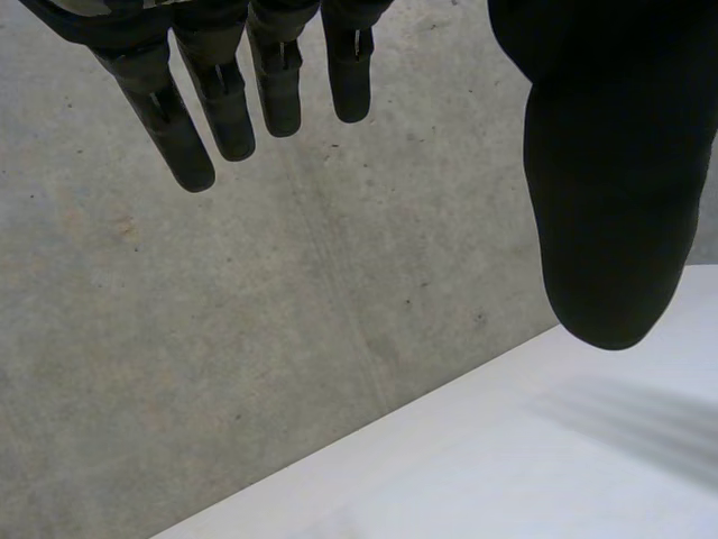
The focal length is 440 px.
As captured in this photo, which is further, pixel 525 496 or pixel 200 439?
pixel 200 439

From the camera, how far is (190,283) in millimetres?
624

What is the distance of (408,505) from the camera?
1.500 ft

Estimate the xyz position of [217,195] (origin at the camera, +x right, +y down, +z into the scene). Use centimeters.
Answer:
(-20.7, -11.2, 63.5)

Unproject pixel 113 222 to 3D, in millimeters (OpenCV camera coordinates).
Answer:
(-335, -69, 596)

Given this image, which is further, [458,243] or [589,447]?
[458,243]

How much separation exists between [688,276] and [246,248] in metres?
0.774

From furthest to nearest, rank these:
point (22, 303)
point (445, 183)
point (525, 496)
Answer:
point (445, 183)
point (22, 303)
point (525, 496)

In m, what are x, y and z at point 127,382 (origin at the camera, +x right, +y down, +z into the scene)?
(-0.319, 0.150, 0.600)

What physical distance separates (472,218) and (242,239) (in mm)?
384

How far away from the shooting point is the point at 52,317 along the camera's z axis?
1.884ft

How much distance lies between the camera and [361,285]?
2.291 ft

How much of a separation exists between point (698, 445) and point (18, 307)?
770 mm

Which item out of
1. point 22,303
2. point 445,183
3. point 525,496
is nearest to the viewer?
point 525,496

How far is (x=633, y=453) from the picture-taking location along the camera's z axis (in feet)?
1.337

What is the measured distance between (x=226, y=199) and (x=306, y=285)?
0.569 feet

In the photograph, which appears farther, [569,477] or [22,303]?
[22,303]

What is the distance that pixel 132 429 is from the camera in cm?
60.1

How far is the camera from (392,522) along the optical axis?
1.449 ft

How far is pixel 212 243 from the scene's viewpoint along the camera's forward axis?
0.633m

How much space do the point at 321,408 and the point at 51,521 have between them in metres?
0.379

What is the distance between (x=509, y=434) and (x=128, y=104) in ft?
2.150

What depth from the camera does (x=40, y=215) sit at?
571 mm
